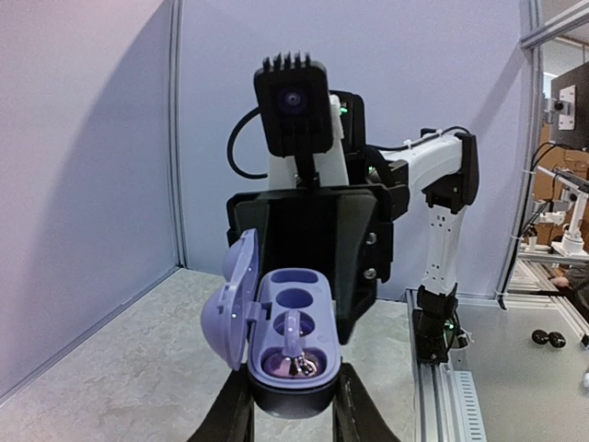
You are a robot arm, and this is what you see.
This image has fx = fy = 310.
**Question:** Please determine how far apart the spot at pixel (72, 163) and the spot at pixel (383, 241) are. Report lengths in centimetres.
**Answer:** 67.2cm

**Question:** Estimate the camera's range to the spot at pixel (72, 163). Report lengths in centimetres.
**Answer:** 56.6cm

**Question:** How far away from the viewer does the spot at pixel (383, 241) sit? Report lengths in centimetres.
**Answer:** 18.6cm

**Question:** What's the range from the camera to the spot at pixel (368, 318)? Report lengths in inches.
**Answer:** 28.8in

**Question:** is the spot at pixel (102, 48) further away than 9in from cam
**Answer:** yes

